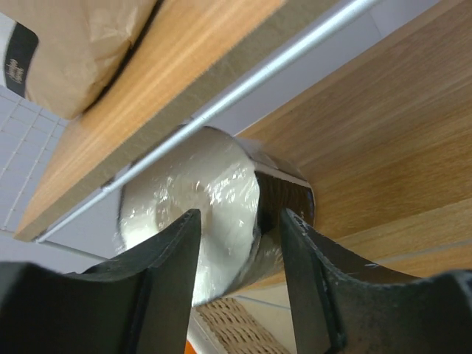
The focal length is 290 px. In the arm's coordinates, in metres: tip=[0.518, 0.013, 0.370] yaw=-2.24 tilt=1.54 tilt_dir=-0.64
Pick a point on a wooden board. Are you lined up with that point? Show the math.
Wooden board: pixel (169, 79)
Where the gripper would land if lowered straight down: (239, 216)
Offset right in the image ≈ 0.034 m, ignoring height (the point only appears left of the landing spot because of the viewpoint)
Offset up in the image ≈ 0.010 m
Image right, in the arm's axes = (cos(yaw), sin(yaw)) = (cos(-2.24), sin(-2.24)) = (-0.620, -0.784)
Image up, in the arm's axes = (-sin(yaw), cos(yaw)) = (0.784, -0.620)
Move = offset right × image right + offset up × image up = 0.034 × (-0.620, -0.784) + 0.010 × (0.784, -0.620) = (-0.013, -0.033) m
Goal = tip + move = (0.518, 0.013) + (-0.013, -0.033) = (0.505, -0.020) m
Distance to move = √((-0.013)² + (-0.033)²) = 0.035 m
Lined up (within 0.02 m)? 0.035 ≥ 0.02, so no
